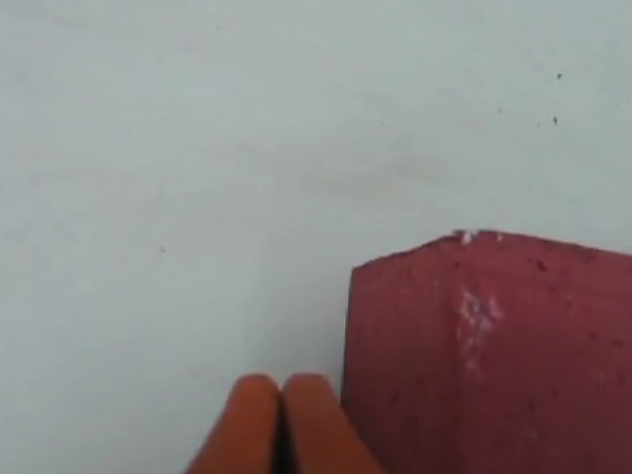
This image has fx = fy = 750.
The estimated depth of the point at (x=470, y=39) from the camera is 20.5 cm.
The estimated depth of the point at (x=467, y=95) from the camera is 20.0 cm.
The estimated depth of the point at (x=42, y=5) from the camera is 16.2 cm.
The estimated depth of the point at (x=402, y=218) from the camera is 18.5 cm.
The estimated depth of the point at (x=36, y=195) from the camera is 15.3 cm.
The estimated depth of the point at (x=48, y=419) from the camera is 14.5 cm.
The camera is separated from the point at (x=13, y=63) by 15.7 cm.
